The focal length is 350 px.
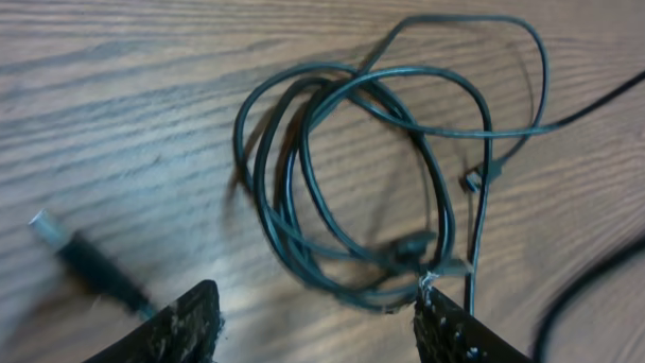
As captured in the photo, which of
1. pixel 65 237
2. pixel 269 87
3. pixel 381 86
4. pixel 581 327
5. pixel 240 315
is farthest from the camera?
pixel 581 327

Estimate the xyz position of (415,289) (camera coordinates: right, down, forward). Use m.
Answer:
(0.054, 0.063, 0.201)

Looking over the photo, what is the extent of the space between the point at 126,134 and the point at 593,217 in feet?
1.23

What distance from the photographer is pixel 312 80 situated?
196 mm

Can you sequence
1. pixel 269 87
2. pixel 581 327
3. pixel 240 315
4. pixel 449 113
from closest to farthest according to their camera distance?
pixel 240 315, pixel 269 87, pixel 449 113, pixel 581 327

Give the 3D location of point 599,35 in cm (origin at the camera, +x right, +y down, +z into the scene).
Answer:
(33.1, -17.4, 40.6)

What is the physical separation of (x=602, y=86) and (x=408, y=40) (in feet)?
0.93

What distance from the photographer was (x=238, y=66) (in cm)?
17.8

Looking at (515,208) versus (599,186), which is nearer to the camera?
(515,208)

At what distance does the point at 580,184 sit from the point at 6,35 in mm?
409

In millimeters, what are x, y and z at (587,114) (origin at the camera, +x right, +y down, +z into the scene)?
(271, -69, 349)

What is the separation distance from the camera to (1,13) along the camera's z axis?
135mm

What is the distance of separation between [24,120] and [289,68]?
0.12 metres

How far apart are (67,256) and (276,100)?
11.5 centimetres

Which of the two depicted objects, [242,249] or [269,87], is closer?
[242,249]

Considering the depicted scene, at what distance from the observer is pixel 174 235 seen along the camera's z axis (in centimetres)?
14.8

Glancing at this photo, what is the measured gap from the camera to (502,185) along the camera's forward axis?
25.9cm

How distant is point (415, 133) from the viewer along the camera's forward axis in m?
0.22

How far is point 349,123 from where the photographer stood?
20.4 cm

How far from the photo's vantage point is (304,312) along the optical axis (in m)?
0.17

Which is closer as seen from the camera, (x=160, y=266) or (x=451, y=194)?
(x=160, y=266)

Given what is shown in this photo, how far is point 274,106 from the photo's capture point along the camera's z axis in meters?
0.18

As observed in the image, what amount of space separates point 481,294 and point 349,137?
136mm
